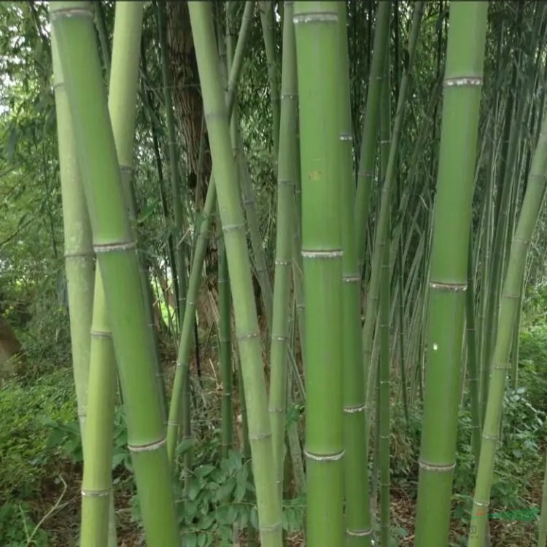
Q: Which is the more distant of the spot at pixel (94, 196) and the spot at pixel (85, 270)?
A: the spot at pixel (85, 270)
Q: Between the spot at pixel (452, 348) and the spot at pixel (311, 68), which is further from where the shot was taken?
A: the spot at pixel (452, 348)
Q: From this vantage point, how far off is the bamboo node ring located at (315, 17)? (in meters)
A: 1.63 m
